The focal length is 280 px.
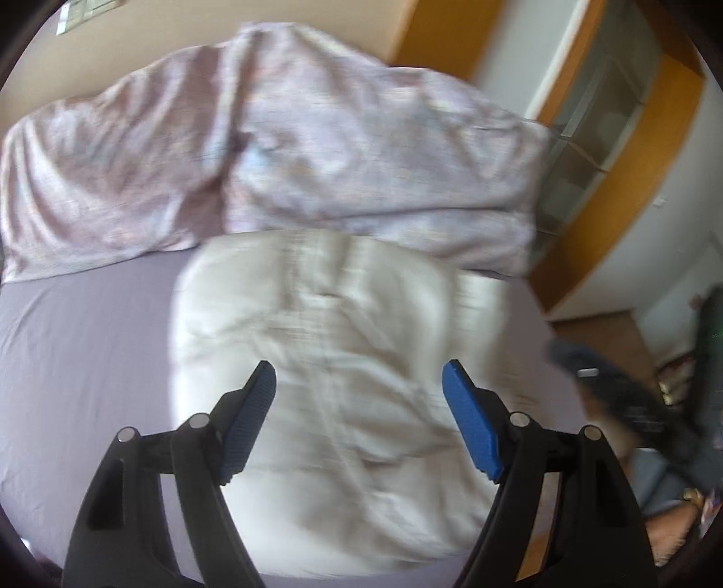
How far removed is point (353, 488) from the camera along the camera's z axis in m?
0.125

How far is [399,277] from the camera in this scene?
0.190 meters

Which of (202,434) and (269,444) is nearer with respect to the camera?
(202,434)

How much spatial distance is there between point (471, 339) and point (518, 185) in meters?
0.415

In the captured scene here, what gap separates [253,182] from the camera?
339 millimetres

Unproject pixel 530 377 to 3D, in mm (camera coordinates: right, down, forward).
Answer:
(285, 138, 386)

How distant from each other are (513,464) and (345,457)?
0.105m

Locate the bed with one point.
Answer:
[81, 343]

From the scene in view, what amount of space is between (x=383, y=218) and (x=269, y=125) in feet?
0.743

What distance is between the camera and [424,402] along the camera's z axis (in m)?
0.158

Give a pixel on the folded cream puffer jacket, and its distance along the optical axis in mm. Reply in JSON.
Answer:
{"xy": [334, 362], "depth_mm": 159}

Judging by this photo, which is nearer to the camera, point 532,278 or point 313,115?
point 313,115

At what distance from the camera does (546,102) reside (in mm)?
406

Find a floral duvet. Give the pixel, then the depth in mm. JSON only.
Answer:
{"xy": [316, 149], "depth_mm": 340}

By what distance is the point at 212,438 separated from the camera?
63mm

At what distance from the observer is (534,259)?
4.671ft

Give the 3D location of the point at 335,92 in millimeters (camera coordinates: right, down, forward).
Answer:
(-32, -267, 294)

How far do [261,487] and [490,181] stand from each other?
19.74 inches

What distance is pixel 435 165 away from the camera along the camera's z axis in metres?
0.367
